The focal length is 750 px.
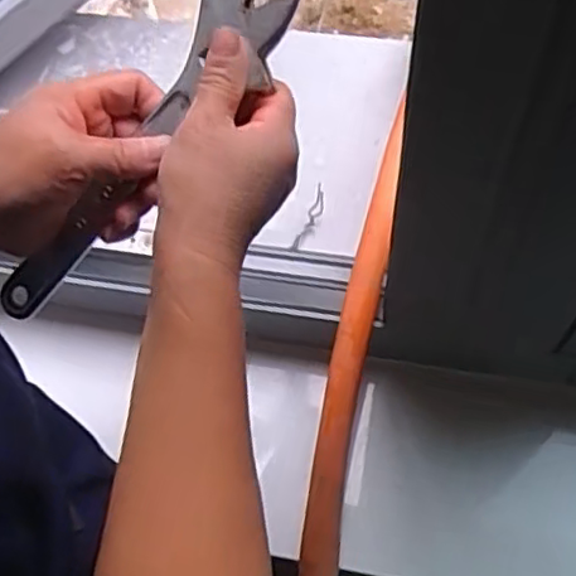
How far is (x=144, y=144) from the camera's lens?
0.400 metres

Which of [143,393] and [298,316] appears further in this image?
[298,316]

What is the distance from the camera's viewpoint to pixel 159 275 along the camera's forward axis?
1.149 feet

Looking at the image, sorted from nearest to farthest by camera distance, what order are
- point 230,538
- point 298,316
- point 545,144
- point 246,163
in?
1. point 230,538
2. point 246,163
3. point 545,144
4. point 298,316

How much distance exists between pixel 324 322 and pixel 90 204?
0.811 feet

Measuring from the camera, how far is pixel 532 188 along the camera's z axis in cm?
43.7

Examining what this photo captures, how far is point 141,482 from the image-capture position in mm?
330

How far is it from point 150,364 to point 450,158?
8.38 inches

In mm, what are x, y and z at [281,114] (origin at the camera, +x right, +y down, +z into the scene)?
(-3, -89, 389)

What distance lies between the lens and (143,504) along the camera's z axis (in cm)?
32.6

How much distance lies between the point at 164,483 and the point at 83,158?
16.6 centimetres

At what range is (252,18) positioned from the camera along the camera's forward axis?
0.385 metres

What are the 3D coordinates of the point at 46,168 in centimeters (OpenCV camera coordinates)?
(-12.1, -5.9, 37.6)

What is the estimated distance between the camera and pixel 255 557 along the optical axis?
332 mm

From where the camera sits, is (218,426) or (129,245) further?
(129,245)

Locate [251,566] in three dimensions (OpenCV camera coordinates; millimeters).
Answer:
(-16, 125, 329)

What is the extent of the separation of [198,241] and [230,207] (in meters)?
0.022

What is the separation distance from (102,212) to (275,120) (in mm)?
111

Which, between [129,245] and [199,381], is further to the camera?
[129,245]

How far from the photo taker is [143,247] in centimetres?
67.2

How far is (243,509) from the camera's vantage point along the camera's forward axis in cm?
33.7

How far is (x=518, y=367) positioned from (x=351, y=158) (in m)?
0.260

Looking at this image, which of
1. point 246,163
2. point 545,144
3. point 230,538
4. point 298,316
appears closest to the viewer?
point 230,538
